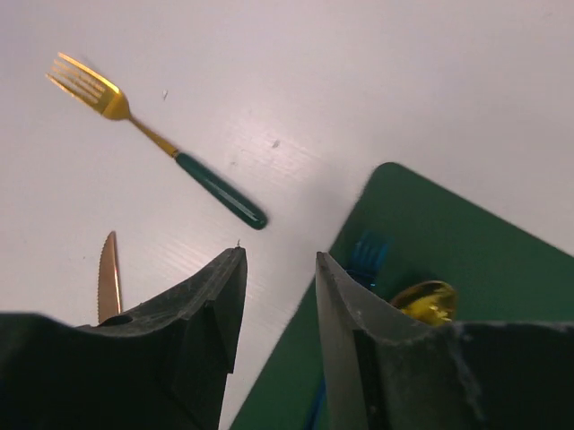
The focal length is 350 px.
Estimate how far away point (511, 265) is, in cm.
24.8
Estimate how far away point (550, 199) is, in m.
0.242
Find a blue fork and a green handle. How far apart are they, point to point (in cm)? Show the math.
Blue fork: at (369, 251), depth ~ 25.2 cm
Green handle: at (238, 203), depth ~ 25.8 cm
Difference in the image plane ~ 10.1 cm
Depth difference = 25.8 - 25.2 = 0.6 cm
Straight-line distance = sqrt(difference in the image plane**2 + depth difference**2) = sqrt(10.1**2 + 0.6**2) = 10.1 cm
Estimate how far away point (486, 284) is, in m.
0.251
